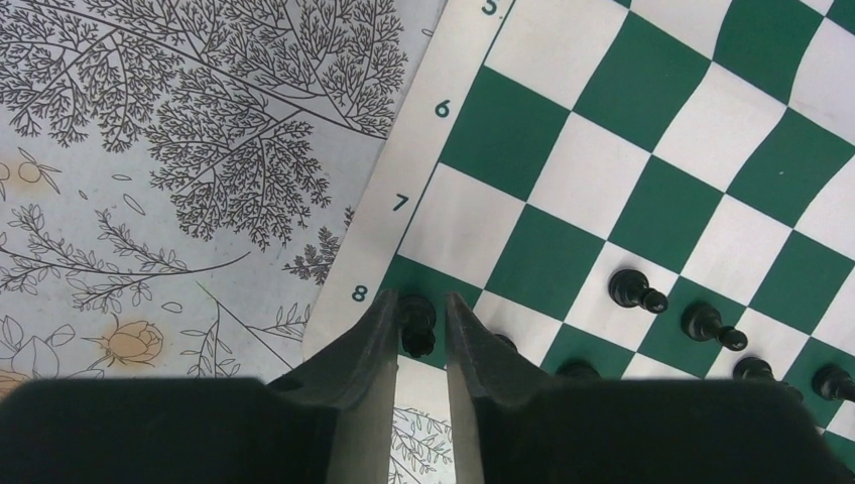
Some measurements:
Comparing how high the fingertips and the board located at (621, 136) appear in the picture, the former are lower.
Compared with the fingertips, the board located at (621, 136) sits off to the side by 7.4 cm to the right.
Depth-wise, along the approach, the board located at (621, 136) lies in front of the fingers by 5.4 cm.
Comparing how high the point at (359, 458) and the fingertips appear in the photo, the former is lower.
